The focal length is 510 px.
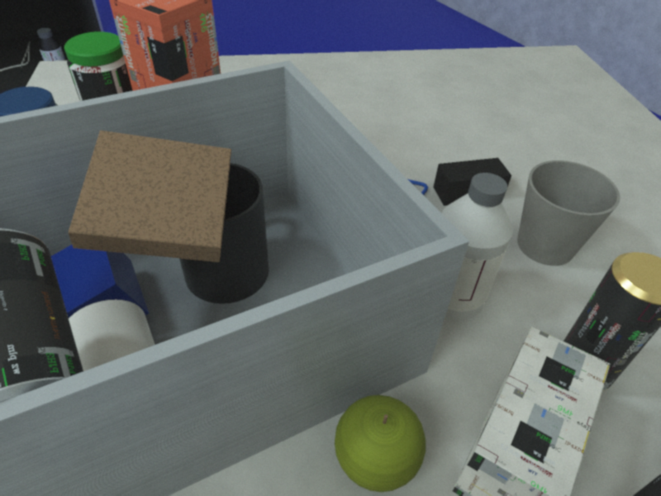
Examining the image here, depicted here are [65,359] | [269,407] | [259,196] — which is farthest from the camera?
[259,196]

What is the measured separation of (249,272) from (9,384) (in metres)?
0.26

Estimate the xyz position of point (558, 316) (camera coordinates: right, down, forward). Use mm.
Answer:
(234, 70, 523)

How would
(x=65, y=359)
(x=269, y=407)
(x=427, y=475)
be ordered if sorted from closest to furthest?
(x=65, y=359) → (x=269, y=407) → (x=427, y=475)

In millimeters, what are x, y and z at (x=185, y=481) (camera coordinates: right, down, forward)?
(-110, 177, 385)

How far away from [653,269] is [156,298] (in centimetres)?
44.4

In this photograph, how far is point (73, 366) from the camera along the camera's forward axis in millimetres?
289

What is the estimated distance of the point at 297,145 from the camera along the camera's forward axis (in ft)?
1.84

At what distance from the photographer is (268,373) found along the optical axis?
0.34 m

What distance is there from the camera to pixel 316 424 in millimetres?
430

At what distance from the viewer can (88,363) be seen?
38.8cm

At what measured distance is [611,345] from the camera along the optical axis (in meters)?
0.41

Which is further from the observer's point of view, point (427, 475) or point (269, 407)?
point (427, 475)

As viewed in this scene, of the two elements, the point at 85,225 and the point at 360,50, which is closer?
the point at 85,225

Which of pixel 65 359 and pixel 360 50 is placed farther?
pixel 360 50

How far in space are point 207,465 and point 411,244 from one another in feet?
0.76

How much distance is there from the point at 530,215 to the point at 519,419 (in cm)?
25.5

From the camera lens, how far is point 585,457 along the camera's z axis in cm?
42.0

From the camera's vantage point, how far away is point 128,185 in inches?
16.13

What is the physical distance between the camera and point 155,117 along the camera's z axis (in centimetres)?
49.4

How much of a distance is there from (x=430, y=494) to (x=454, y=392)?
3.71 inches

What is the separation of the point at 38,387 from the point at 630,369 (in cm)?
48.8

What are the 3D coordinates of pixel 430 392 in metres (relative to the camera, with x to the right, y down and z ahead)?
(0.090, 0.130, 0.456)
